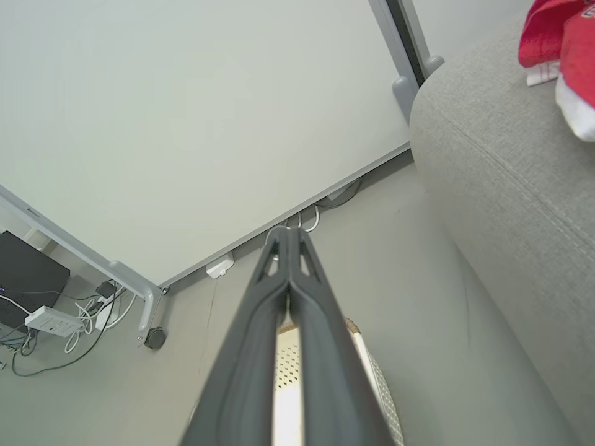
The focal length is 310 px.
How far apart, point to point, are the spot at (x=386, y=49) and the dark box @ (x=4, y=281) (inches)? 81.3 inches
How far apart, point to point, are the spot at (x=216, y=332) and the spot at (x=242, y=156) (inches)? 18.9 inches
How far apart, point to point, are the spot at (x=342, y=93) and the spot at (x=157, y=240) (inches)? 25.9 inches
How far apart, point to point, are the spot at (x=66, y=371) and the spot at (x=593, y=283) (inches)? 61.5 inches
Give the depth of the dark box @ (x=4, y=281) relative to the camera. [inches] 59.8 inches
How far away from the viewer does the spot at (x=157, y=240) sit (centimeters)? 89.4 centimeters
